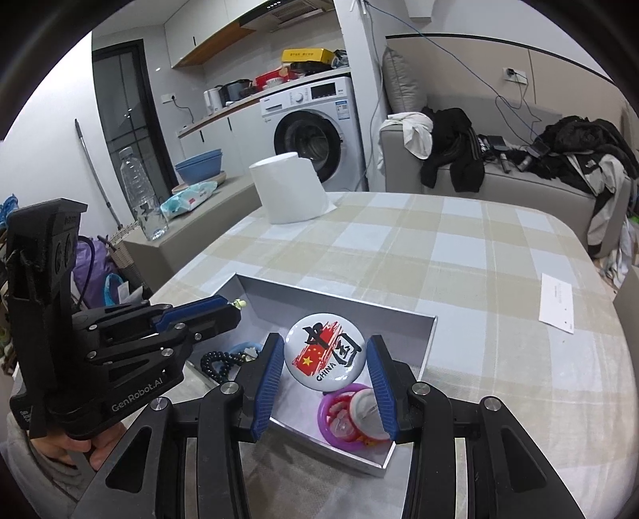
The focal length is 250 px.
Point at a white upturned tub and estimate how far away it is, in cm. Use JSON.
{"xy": [287, 187], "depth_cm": 41.2}
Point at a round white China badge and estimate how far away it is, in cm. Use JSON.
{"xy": [324, 349], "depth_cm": 11.9}
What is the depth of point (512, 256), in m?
0.261
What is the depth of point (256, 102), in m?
1.301
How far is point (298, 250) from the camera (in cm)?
36.3
